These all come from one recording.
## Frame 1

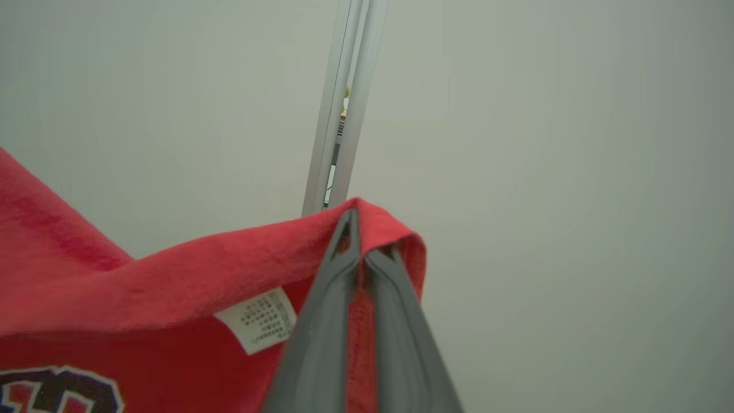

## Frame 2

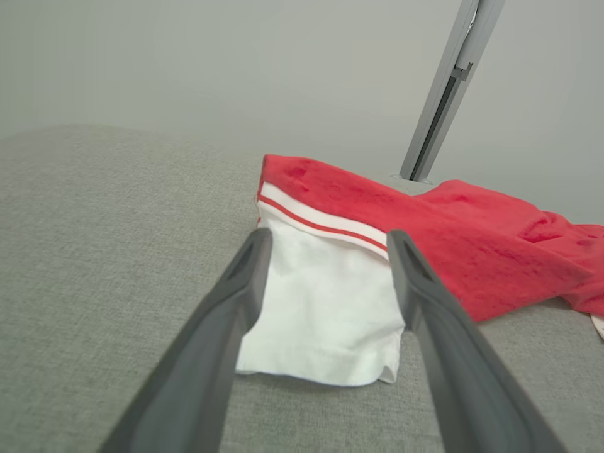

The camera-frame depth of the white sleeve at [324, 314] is 17.0 centimeters.
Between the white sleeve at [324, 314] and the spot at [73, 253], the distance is 17.3 centimeters.
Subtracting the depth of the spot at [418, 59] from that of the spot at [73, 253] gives -34.0 centimeters.
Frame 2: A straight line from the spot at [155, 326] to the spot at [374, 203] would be 15.2 centimeters long.
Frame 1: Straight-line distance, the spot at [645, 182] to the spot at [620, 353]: 33.1 centimeters.
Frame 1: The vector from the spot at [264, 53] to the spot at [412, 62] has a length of 25.8 centimeters.
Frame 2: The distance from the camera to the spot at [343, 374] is 15.3 centimeters.
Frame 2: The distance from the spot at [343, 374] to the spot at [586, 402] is 15.8 centimeters.
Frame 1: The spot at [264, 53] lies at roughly 48.6 centimeters from the camera.
